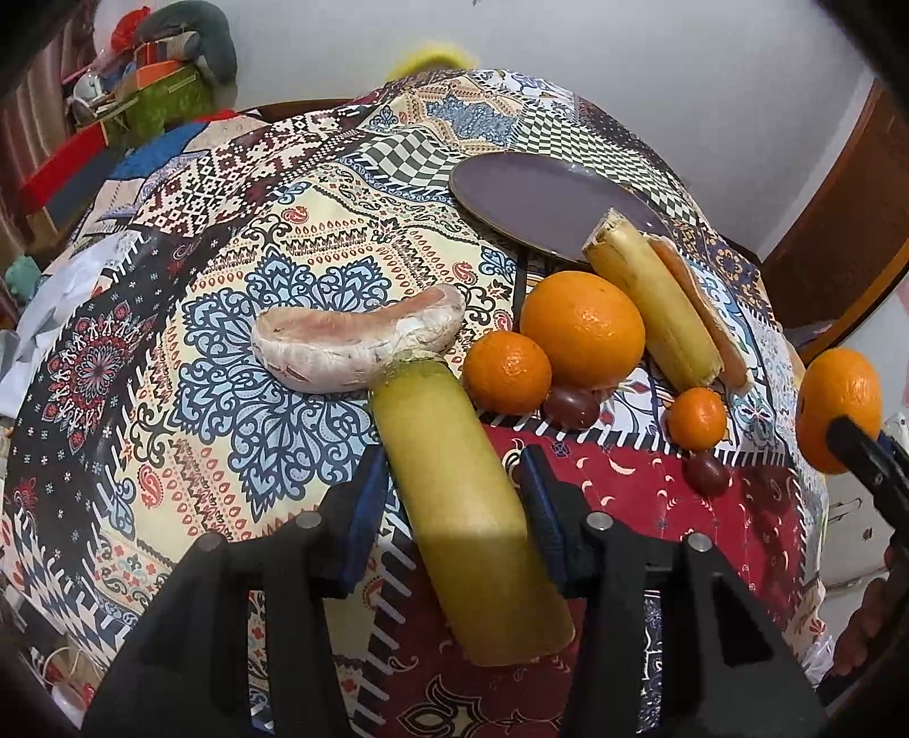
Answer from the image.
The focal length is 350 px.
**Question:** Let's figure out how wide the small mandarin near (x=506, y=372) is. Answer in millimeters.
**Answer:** 36 mm

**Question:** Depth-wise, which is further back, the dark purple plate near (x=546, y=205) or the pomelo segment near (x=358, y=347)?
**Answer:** The dark purple plate

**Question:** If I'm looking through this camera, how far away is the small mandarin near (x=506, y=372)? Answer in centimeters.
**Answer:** 13.1 cm

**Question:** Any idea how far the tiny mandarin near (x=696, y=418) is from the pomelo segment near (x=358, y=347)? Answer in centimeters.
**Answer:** 15.7 cm

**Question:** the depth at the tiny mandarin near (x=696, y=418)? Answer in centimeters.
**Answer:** 14.0 cm

